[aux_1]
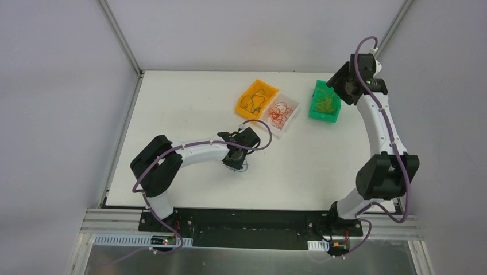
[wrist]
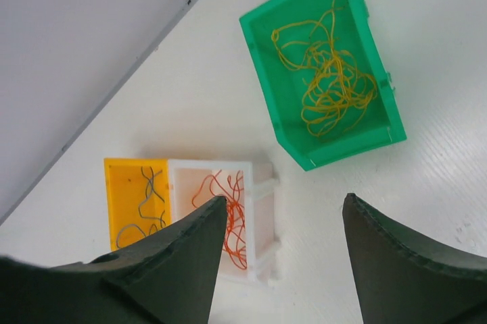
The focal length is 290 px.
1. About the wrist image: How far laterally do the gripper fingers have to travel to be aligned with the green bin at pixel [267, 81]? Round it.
0.02 m left
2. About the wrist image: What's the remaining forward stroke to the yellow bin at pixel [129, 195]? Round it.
0.16 m
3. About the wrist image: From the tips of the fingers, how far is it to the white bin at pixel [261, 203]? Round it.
0.21 m
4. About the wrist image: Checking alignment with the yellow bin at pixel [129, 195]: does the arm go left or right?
Left
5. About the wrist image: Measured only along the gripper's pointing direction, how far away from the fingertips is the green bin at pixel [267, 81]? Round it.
0.18 m
